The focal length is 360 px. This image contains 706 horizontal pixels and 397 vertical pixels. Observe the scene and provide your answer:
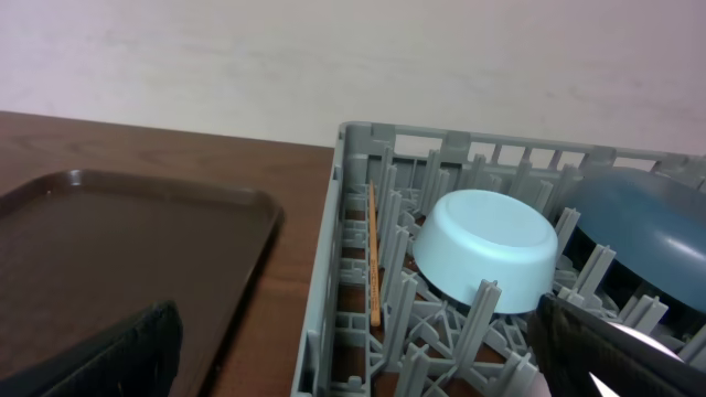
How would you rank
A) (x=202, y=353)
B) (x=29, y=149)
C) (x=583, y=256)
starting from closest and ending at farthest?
(x=202, y=353), (x=583, y=256), (x=29, y=149)

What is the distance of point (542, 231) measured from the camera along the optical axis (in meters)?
0.28

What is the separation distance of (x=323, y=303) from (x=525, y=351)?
0.18 metres

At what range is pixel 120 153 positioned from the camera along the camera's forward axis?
530 millimetres

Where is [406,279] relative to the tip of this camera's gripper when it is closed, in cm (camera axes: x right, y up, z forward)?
(3.5, -1.6, 12.6)

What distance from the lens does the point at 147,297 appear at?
30.3 cm

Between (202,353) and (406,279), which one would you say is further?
(202,353)

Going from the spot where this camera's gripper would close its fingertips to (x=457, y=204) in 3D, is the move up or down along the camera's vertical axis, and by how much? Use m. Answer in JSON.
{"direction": "up", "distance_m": 0.028}

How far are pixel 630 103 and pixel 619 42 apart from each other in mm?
97

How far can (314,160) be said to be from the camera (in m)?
0.57

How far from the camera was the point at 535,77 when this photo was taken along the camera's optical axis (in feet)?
1.77

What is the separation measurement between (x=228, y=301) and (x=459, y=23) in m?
0.48

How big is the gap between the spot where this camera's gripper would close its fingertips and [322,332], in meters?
0.10

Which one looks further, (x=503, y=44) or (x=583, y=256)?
(x=503, y=44)

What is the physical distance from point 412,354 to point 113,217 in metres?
0.37

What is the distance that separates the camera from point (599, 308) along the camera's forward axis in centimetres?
31.9

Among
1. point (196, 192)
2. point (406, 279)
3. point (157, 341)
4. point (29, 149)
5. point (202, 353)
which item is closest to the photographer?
point (157, 341)

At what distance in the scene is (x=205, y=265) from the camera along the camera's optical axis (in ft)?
1.13

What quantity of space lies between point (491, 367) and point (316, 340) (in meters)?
0.16

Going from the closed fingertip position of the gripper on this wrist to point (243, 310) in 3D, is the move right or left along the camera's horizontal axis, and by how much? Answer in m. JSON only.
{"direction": "left", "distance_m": 0.090}

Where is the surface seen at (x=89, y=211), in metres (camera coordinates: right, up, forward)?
(-0.294, -0.016, 0.401)

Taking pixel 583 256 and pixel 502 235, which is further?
pixel 583 256

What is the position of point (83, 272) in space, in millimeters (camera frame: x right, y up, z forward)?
(-240, -69, 320)

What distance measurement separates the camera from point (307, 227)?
41.2 cm

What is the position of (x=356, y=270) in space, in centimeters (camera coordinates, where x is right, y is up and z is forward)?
(0.7, -6.9, 33.5)

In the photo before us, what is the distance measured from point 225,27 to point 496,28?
402mm

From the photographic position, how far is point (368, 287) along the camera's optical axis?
31.5 cm
